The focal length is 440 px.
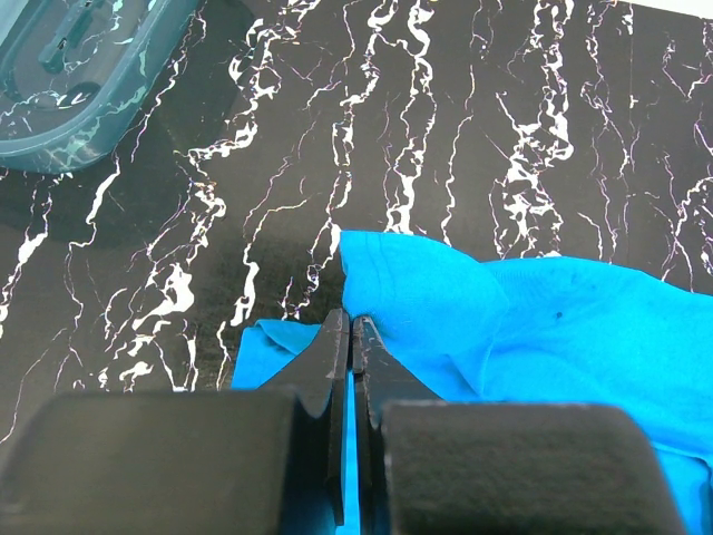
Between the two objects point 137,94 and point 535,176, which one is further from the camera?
point 535,176

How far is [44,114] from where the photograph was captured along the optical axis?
1.240ft

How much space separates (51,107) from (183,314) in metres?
0.231

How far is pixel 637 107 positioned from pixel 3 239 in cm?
57.2

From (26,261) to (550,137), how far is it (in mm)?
457

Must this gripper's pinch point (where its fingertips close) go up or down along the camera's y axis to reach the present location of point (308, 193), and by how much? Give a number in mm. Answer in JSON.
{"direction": "up", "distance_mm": 85}

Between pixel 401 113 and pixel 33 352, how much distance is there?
355mm

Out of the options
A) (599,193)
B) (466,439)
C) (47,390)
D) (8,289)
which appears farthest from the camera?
(599,193)

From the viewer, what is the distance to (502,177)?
382mm

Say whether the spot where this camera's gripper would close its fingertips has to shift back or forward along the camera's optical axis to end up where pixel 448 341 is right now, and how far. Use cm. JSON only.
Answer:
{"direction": "forward", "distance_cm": 16.8}

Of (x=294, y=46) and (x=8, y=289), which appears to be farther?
(x=294, y=46)

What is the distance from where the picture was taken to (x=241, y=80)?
0.401m

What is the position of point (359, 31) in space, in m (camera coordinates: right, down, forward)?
(0.001, -0.237, 0.426)

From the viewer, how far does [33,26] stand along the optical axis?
0.407 m

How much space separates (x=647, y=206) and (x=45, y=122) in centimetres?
53.5

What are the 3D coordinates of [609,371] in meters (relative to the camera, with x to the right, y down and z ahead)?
(0.189, 0.075, 0.323)

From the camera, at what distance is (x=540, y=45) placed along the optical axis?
43.3 centimetres

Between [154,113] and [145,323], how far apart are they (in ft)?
0.628

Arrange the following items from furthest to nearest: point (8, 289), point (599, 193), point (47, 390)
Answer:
point (599, 193)
point (8, 289)
point (47, 390)

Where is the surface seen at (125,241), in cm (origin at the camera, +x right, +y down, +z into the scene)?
(-18.7, -2.4, 34.6)

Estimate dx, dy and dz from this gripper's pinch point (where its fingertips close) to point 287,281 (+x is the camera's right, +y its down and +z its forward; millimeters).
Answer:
(-53, -12, 193)

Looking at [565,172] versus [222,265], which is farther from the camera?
[565,172]

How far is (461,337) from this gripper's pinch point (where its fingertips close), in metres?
0.186

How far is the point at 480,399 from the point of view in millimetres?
306

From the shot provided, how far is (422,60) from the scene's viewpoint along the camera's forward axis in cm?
41.9

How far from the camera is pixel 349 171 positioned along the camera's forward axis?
0.376m

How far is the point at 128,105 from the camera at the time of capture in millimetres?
339
